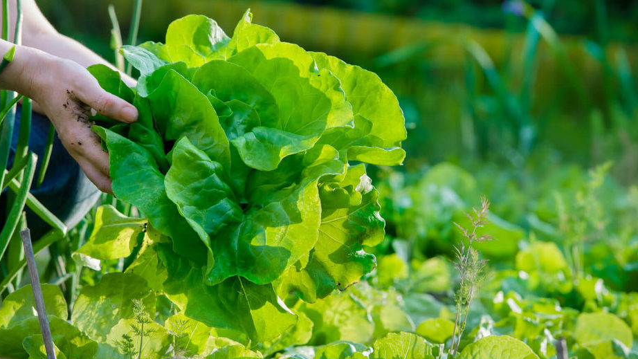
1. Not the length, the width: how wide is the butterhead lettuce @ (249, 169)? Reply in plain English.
About 28.5 centimeters, judging by the image.
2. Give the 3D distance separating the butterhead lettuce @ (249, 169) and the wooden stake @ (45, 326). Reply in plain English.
It's about 26.0 centimeters.
